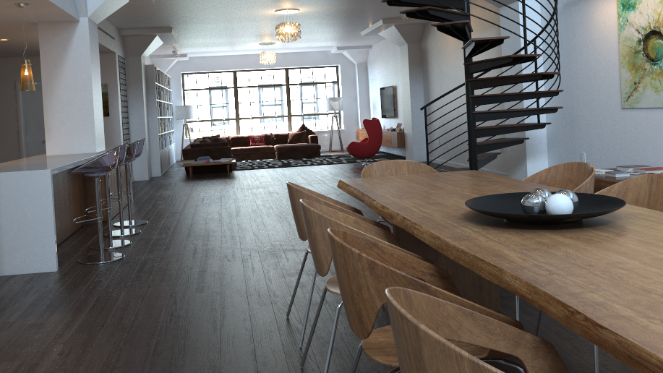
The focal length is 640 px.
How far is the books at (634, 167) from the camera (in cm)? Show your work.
Opposite edges: (615, 168), (649, 166)
True size ~ 34.9 cm
Apparent size = sqrt((649 - 615)**2 + (168 - 166)**2) = 34 px
Distance = focal length * true size / apparent size = 640 * 34.9 / 34 = 656.9 cm
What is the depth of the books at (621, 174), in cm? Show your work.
Opposite edges: (605, 175), (641, 172)
True size ~ 34.6 cm
Apparent size = sqrt((641 - 605)**2 + (175 - 172)**2) = 36 px
Distance = focal length * true size / apparent size = 640 * 34.6 / 36 = 615.1 cm
